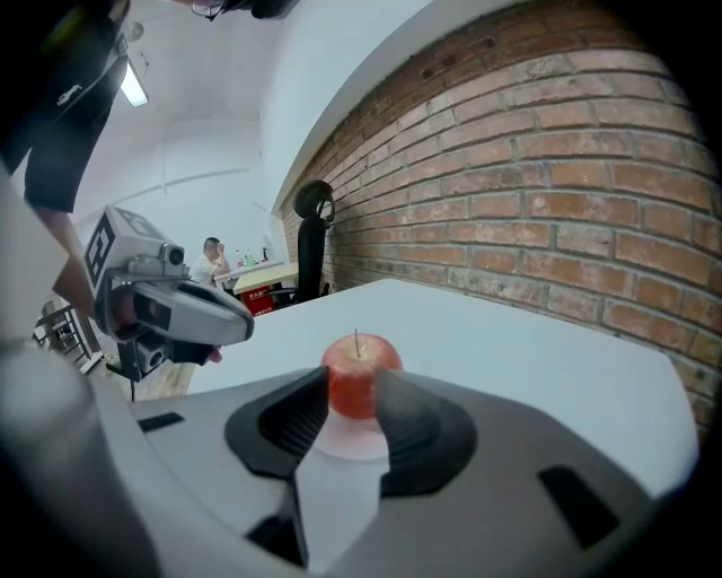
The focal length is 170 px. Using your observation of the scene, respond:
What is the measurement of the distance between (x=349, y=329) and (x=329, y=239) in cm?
80.6

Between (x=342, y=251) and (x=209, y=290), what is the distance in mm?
819

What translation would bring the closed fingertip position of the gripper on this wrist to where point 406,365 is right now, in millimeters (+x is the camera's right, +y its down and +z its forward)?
(79, 61, 126)

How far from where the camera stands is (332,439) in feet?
0.453

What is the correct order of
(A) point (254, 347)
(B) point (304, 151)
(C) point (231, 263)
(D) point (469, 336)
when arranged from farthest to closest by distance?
(C) point (231, 263) → (B) point (304, 151) → (A) point (254, 347) → (D) point (469, 336)

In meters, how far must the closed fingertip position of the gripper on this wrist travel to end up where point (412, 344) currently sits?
0.200

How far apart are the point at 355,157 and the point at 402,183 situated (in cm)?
30.1

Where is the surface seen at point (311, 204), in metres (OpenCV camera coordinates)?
(-0.196, -0.353, 0.678)

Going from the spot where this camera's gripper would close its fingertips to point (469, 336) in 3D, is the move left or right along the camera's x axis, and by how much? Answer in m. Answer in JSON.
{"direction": "right", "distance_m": 0.205}

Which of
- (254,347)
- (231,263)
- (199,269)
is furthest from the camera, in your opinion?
(231,263)

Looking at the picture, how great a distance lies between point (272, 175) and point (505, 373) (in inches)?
81.73

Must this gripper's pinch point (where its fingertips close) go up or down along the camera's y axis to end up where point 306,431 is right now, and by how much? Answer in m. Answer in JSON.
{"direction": "down", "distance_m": 0.034}

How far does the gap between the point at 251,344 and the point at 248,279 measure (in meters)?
1.087

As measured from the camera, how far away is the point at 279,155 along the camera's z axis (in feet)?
3.578

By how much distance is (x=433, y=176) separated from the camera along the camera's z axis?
0.389 metres

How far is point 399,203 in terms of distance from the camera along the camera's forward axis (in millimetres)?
516

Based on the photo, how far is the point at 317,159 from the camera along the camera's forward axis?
89.9cm

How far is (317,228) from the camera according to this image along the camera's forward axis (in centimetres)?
62.9

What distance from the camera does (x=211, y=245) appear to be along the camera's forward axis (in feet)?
4.695

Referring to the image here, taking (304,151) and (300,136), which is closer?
(300,136)

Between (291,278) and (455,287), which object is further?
(291,278)

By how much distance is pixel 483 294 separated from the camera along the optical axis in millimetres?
365

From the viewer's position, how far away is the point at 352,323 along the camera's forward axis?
0.359m

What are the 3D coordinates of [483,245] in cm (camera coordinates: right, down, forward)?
(29.2, -9.7, 34.0)

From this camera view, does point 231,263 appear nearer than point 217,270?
No

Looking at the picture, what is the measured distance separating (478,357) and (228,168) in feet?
9.673

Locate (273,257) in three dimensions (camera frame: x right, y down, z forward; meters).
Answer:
(-1.159, -0.404, 2.201)
